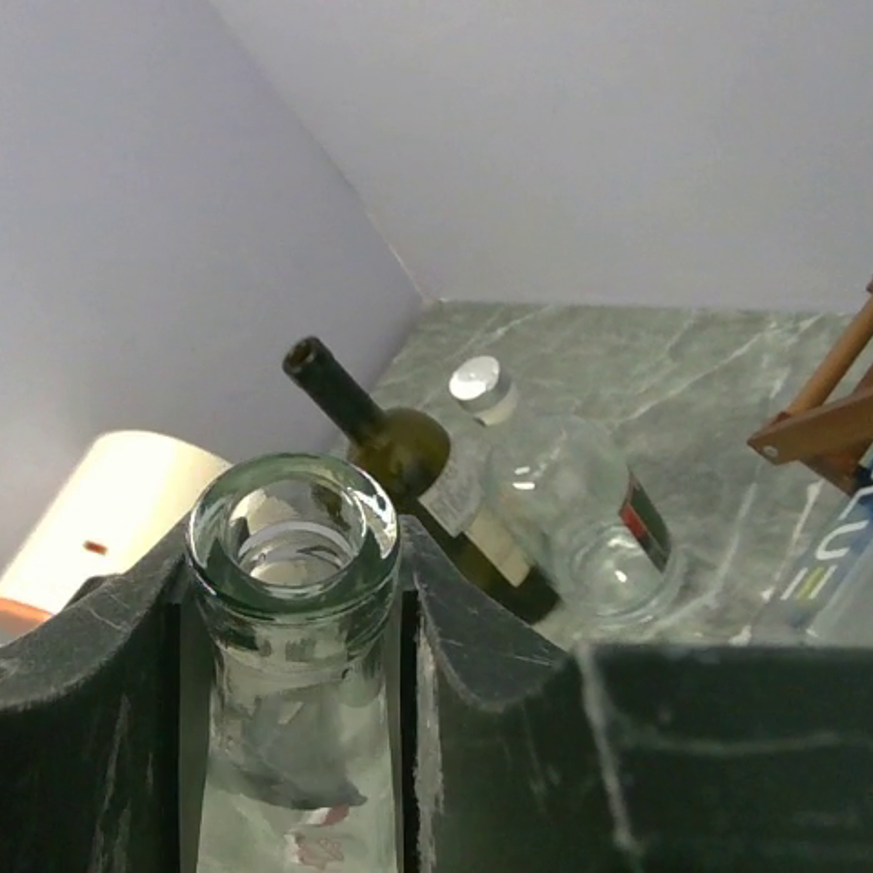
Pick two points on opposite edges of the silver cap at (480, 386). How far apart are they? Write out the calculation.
Actual span ≈ 3.9 cm
Opposite edges: (464, 362), (502, 418)
Apparent span = sqrt((502 - 464)^2 + (418 - 362)^2) = 68 px
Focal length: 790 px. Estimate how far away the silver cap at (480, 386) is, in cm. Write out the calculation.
Distance = focal length * actual span / apparent span = 790 * 3.9 / 68 = 45.3 cm
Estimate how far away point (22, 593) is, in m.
0.59
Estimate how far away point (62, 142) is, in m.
0.73
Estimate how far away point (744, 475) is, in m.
0.58
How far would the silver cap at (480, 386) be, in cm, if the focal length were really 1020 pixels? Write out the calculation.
Distance = focal length * actual span / apparent span = 1020 * 3.9 / 68 = 58.5 cm
